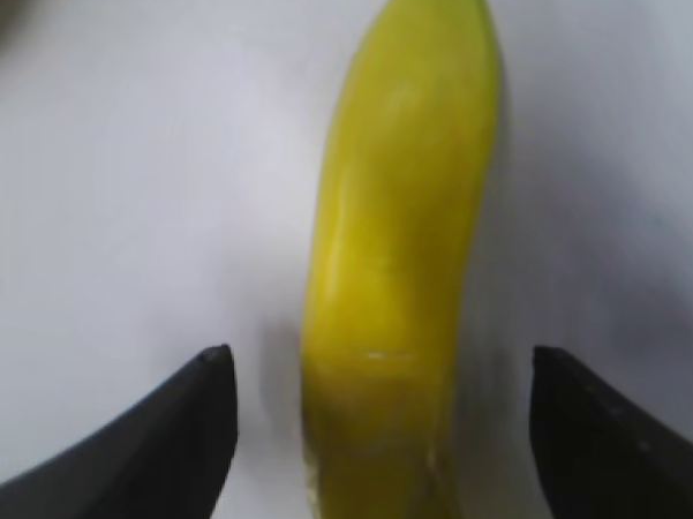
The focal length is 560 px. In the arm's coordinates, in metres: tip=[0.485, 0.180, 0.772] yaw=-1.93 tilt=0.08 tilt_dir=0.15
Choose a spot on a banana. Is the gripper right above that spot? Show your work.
Banana: pixel (411, 136)
Spot straight below the gripper: (382, 392)
Offset right in the image: about 0.005 m
Offset up in the image: about 0.054 m
Image right, in the arm's axes = (cos(yaw), sin(yaw)) = (cos(-1.93), sin(-1.93)) = (-0.352, -0.936)
Image up, in the arm's axes = (-sin(yaw), cos(yaw)) = (0.936, -0.352)
Move = offset right * image right + offset up * image up = 0.005 * (-0.352, -0.936) + 0.054 * (0.936, -0.352) = (0.049, -0.024) m
New position = tip + move = (0.485, 0.180) + (0.049, -0.024) = (0.534, 0.156) m
Length of the move = sqrt(0.049^2 + (-0.024)^2) = 0.055 m
Lined up (within 0.02 m)? 0.055 >= 0.02, so no
